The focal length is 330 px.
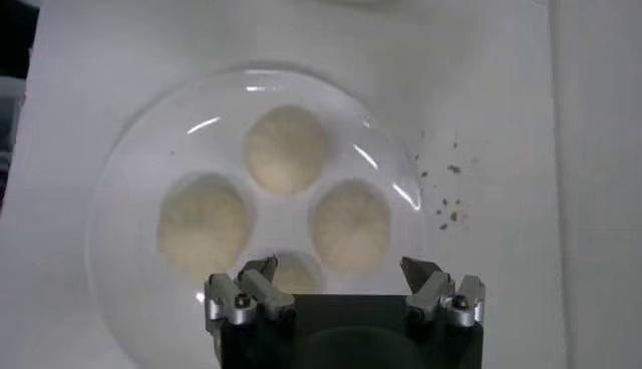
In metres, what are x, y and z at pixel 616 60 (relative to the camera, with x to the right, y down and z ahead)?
(0.341, -0.146, 0.381)

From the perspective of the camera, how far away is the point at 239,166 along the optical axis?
330 millimetres

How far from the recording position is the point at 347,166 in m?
0.35

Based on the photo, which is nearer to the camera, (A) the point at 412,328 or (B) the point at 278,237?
(A) the point at 412,328

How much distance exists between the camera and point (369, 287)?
0.35 metres

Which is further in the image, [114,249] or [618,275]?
[618,275]

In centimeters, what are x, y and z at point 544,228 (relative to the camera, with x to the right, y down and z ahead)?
(27.5, 5.3, 40.8)

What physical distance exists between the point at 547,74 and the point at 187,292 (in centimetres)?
51.0

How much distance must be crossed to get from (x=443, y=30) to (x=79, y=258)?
0.47m

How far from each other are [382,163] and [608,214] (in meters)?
0.27

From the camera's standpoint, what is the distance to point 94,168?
0.31m

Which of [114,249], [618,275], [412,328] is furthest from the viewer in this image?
[618,275]

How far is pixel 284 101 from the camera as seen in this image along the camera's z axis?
13.23 inches

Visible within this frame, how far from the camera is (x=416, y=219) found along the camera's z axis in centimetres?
36.3

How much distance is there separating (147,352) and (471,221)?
0.36 metres

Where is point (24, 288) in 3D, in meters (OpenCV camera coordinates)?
(-0.261, 0.089, 0.284)

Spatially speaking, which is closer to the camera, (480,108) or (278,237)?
(278,237)

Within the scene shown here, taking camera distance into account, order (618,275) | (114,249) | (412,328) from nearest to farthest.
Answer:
1. (412,328)
2. (114,249)
3. (618,275)

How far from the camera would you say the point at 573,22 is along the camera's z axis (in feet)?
1.44

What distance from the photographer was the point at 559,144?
0.43m

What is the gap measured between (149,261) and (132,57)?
0.660ft

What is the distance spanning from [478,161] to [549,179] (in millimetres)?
105

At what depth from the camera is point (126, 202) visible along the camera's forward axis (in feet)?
0.97
